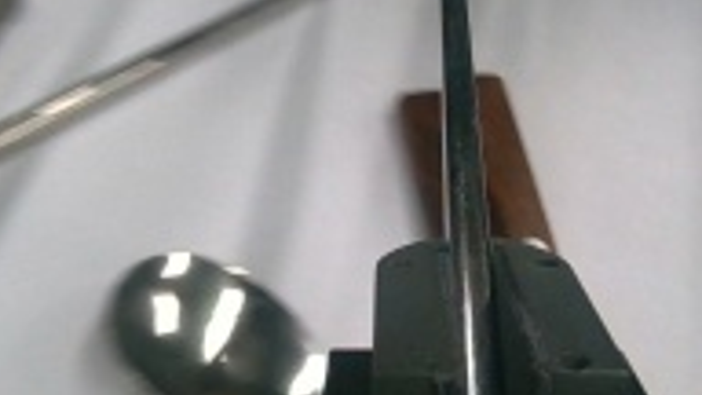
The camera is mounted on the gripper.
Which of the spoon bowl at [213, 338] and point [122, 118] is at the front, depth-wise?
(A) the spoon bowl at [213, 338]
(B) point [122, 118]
(A)
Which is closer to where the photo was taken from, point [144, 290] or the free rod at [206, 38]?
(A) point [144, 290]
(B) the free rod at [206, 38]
(A)
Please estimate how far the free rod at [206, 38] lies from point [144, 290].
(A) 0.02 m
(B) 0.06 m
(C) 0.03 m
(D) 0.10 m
(D)
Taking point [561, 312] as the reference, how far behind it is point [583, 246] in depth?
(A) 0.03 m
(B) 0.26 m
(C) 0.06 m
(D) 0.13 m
(D)
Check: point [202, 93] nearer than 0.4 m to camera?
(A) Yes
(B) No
(A)
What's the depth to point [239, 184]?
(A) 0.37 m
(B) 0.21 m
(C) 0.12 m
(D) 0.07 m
(B)
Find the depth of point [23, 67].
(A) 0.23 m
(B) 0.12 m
(A)
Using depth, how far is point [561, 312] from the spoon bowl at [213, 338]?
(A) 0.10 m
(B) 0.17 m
(A)
